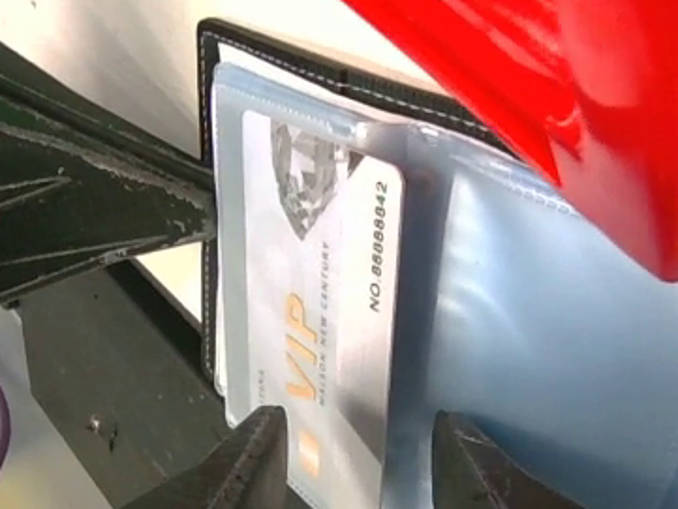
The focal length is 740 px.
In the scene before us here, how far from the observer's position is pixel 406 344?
0.145 metres

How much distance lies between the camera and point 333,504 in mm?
171

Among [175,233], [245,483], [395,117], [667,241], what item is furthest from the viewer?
[175,233]

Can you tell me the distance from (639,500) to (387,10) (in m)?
0.081

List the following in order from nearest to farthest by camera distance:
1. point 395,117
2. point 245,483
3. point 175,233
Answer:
point 245,483, point 395,117, point 175,233

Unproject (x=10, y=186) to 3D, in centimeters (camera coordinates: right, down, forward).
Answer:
(-7.9, -1.6, 18.4)

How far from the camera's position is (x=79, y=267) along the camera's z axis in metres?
0.194

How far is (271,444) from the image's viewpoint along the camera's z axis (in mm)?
120

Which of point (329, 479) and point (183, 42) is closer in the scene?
point (329, 479)

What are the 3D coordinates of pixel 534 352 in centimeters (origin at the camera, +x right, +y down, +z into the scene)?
(3.2, 1.6, 12.0)

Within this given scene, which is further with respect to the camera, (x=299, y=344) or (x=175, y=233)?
(x=175, y=233)

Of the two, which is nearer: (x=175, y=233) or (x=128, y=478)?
(x=175, y=233)

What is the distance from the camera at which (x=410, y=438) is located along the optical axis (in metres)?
0.151

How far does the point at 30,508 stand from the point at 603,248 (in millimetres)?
493

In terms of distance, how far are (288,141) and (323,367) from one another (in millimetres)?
48

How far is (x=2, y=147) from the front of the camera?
17.7cm

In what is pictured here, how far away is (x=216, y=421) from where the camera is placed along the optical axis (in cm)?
24.2

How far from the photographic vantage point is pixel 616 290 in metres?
0.106

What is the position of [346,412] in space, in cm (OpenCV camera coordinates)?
(0.2, 3.4, 15.7)

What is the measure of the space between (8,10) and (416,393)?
0.749 ft

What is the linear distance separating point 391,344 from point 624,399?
0.152 feet

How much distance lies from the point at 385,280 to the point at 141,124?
12.2 cm

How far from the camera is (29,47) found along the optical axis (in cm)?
28.1
